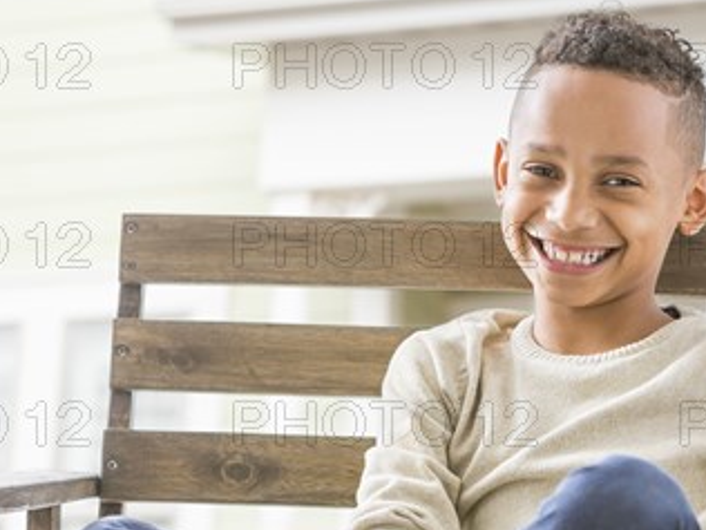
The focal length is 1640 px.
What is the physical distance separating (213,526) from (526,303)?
4.64 ft

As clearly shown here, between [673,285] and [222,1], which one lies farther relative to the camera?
[222,1]

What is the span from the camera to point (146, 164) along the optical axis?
567 cm

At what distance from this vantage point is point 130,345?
8.12 ft

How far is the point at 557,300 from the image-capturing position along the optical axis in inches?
80.2

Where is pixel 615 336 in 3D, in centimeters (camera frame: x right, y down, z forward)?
(33, 9, 207)

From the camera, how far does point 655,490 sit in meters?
1.38

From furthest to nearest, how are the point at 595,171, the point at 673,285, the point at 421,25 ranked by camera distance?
the point at 421,25, the point at 673,285, the point at 595,171

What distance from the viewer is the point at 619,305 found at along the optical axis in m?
2.06

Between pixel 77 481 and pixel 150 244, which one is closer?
pixel 77 481

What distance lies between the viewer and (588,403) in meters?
2.00

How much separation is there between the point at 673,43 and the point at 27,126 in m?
4.13

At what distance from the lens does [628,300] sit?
6.75 ft

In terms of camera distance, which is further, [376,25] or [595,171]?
[376,25]

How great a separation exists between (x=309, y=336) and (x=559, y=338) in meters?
0.52

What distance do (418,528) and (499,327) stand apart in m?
0.41

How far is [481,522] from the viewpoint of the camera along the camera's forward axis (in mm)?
1979

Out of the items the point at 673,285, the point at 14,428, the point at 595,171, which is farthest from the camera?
the point at 14,428

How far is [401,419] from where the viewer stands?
2047mm

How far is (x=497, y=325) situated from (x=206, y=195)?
135 inches

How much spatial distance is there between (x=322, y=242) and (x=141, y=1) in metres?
3.52

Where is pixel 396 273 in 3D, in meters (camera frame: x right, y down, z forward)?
(0.07, 0.01, 2.48)

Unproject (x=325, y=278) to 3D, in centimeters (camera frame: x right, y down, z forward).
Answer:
(-4, 2, 250)
